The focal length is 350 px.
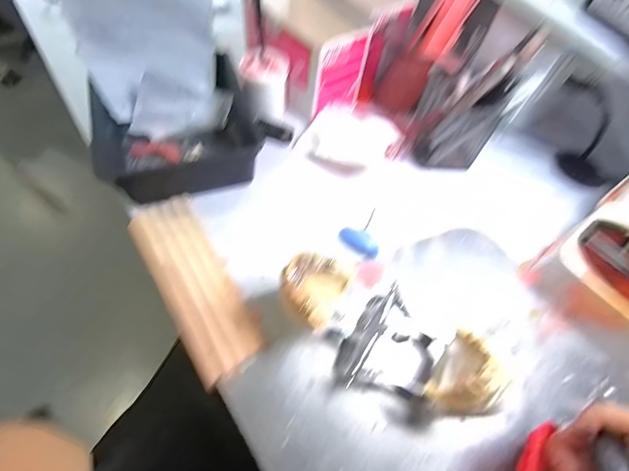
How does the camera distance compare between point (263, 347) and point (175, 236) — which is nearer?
point (263, 347)

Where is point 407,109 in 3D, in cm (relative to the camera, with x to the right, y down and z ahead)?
(12.2, -16.6, 46.4)

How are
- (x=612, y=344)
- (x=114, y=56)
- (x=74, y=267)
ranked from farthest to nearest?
(x=74, y=267), (x=114, y=56), (x=612, y=344)

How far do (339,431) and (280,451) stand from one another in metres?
0.05

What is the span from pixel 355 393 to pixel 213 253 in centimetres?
18.7

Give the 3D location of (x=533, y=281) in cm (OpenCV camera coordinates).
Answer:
(22.8, 4.8, 36.6)

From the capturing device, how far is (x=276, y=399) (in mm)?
295

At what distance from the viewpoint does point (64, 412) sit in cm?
131.9

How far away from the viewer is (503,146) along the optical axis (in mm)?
502

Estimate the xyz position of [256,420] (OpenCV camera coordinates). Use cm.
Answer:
(-4.7, 15.1, 28.7)

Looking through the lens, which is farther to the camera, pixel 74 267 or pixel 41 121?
pixel 41 121

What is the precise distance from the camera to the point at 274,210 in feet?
1.36

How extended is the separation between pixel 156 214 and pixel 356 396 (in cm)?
26.8

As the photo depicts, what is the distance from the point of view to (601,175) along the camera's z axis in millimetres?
470

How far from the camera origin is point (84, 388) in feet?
4.51

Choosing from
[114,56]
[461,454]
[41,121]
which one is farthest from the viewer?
[41,121]

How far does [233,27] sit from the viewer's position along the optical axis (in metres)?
0.57

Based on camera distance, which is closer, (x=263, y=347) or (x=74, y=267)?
(x=263, y=347)

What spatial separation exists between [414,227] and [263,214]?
185 millimetres

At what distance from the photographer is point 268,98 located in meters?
0.43

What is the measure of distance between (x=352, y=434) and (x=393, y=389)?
5.1 centimetres

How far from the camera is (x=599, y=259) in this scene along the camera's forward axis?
0.34 m

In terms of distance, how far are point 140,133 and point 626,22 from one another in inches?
19.66
